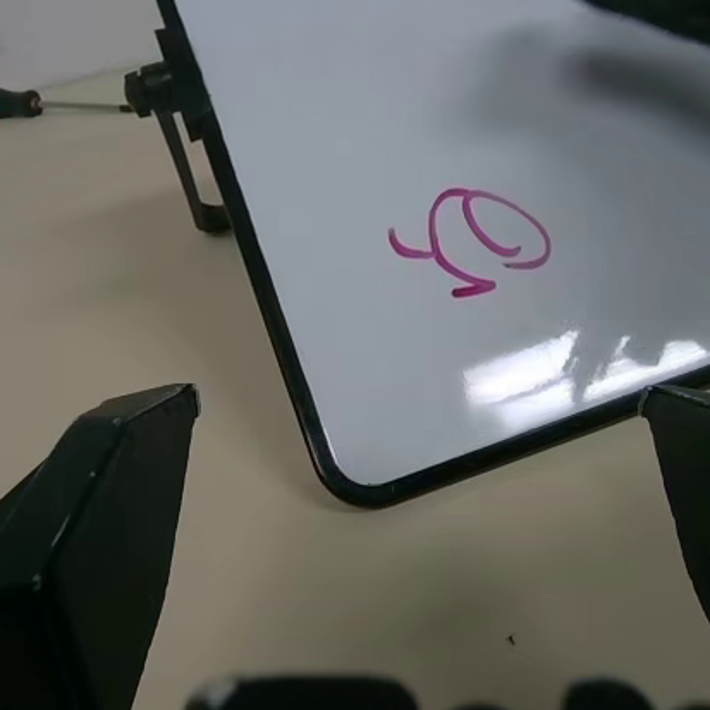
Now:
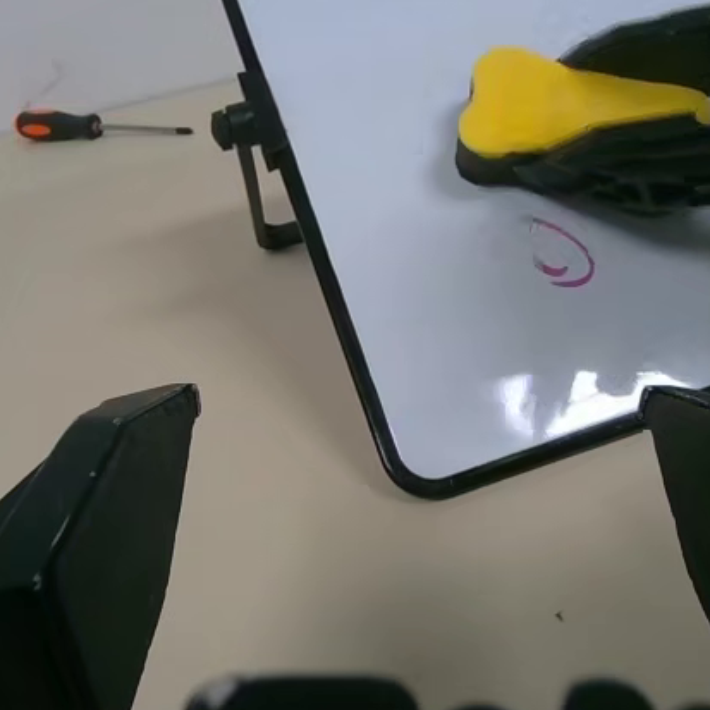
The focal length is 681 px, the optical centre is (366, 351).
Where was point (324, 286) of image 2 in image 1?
[250, 269]
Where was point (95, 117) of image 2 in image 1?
[34, 94]
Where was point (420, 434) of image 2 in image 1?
[359, 434]
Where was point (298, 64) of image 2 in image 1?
[224, 22]
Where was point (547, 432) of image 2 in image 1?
[500, 431]
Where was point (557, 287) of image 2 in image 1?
[510, 270]
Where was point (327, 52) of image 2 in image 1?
[257, 8]
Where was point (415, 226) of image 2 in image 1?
[353, 201]
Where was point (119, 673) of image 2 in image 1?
on the gripper
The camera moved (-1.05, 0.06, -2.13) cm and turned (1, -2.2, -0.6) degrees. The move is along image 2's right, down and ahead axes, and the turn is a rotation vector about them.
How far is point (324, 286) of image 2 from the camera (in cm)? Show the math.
Match in image 1: (250, 269)
Lens distortion: small
Corrected for the turn = (250, 269) rotated by (-1, 2.2, 0.6) degrees = (278, 280)
Disparity in x = 278 − 324 = -46 px
Pixels from centre = 278 − 366 = -88 px
Depth = (focal length × move right − pixels from centre × move ahead) ÷ disparity = (681 × (-1.05) − (-88) × (-2.13)) ÷ (-46) = (-715.05 − 187.44) ÷ (-46) = -902.49 ÷ (-46) = 19.6 cm
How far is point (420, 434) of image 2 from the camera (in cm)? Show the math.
Match in image 1: (359, 434)
Lens distortion: small
Corrected for the turn = (359, 434) rotated by (-1, 2.2, 0.6) degrees = (384, 446)
Disparity in x = 384 − 420 = -36 px
Pixels from centre = 384 − 366 = 18 px
Depth = (focal length × move right − pixels from centre × move ahead) ÷ disparity = (681 × (-1.05) − 18 × (-2.13)) ÷ (-36) = (-715.05 − (-38.34)) ÷ (-36) = -676.71 ÷ (-36) = 18.8 cm
